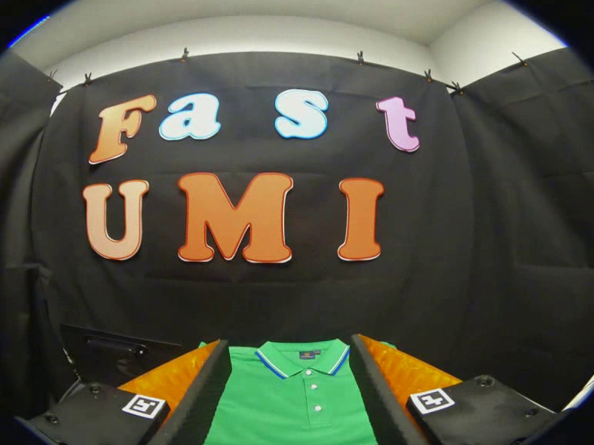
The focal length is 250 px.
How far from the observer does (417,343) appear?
0.860 meters

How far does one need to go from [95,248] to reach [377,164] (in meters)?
1.142

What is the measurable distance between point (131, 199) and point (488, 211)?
4.654 ft

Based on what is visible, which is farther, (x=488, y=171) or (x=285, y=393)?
(x=488, y=171)

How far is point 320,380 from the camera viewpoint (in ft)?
1.017

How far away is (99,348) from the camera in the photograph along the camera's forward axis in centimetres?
36.0

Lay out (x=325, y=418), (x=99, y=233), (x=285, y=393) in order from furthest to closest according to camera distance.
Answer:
(x=99, y=233) → (x=285, y=393) → (x=325, y=418)

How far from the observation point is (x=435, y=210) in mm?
892

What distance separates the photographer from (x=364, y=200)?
854mm

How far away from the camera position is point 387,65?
95.6 cm

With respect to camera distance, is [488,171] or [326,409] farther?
[488,171]

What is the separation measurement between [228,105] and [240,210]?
0.475m

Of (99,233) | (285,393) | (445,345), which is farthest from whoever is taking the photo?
(445,345)

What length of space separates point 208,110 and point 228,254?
623 mm

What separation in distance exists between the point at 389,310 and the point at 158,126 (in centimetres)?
121.1

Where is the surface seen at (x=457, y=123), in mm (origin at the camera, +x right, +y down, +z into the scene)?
(788, -572, 930)

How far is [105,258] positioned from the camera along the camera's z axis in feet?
2.364

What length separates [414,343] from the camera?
0.859m

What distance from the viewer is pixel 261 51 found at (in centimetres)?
85.2

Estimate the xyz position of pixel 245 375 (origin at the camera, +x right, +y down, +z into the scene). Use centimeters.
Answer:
(-8.1, 28.2, 32.0)

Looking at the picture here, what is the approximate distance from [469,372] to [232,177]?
57.82 inches

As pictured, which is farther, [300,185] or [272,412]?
[300,185]

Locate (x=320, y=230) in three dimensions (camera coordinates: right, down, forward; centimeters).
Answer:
(7.9, 2.9, 82.9)
